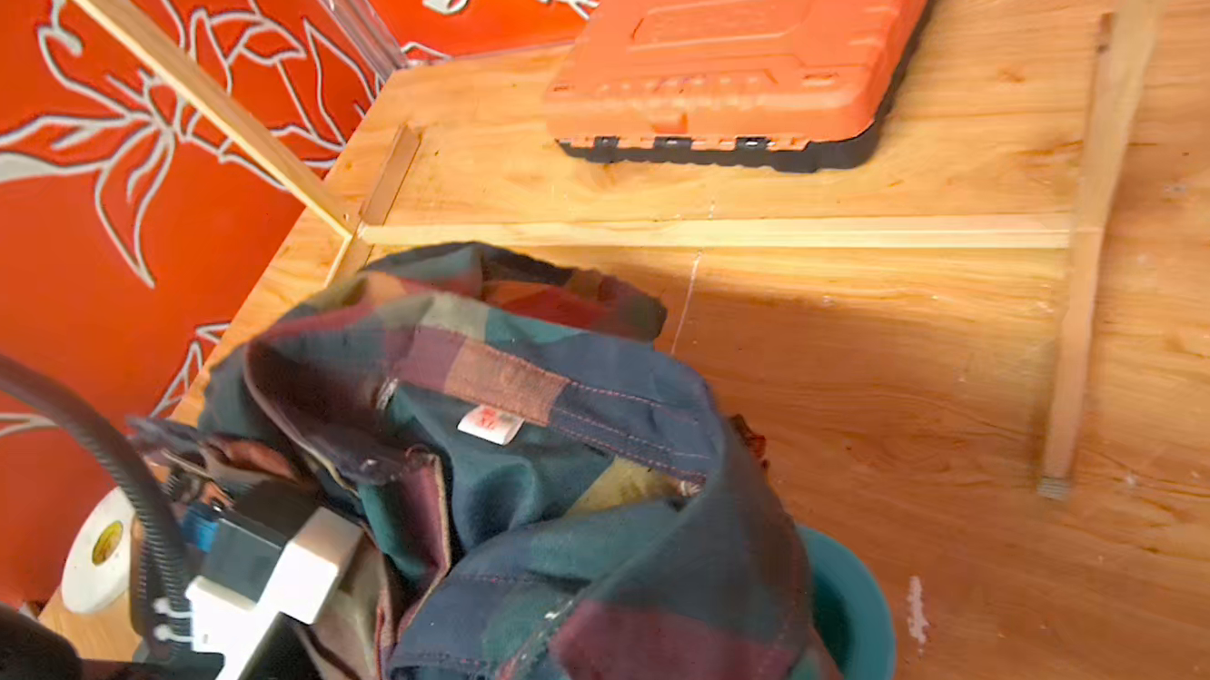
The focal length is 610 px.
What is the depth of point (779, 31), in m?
0.41
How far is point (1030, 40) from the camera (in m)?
0.39
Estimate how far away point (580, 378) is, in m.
0.23
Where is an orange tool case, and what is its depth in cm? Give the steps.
Location: (742, 48)
Edges: (562, 69), (920, 23)
Apparent size = √((920 − 562)² + (69 − 23)²) = 361 px
Actual size ≈ 26.5 cm
Distance = focal length × actual size / apparent size = 610 × 26.5 / 361 = 44.8 cm
